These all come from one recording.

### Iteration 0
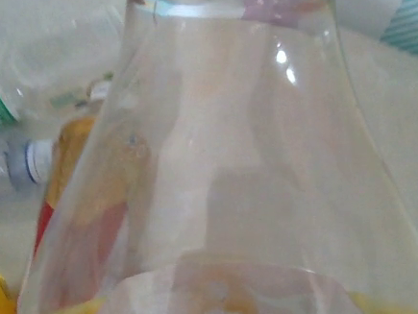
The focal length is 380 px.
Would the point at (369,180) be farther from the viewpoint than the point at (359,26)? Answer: No.
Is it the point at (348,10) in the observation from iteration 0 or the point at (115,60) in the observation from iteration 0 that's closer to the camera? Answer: point at (115,60) in the observation from iteration 0
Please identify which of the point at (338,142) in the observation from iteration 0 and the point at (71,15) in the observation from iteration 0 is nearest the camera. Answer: point at (338,142) in the observation from iteration 0

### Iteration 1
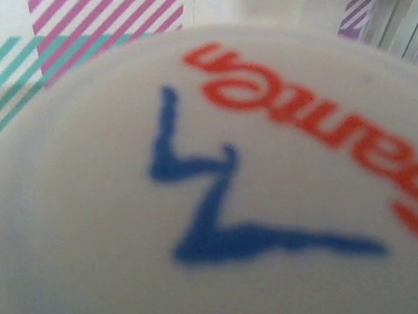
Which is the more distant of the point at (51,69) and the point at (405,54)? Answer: point at (405,54)

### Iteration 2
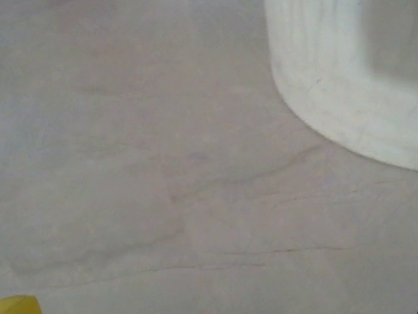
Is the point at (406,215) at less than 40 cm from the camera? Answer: Yes.
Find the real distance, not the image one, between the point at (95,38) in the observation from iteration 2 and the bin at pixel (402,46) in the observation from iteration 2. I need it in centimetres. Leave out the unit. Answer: 28.2
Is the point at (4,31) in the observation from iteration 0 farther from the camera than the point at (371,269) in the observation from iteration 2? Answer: Yes.
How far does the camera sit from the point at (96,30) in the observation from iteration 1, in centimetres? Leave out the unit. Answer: 22.9
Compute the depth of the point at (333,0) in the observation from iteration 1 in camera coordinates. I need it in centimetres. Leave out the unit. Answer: 27.2
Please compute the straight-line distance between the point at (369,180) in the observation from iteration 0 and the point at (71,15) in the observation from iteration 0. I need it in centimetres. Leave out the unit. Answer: 33.6
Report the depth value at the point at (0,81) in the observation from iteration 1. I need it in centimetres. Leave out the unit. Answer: 22.9
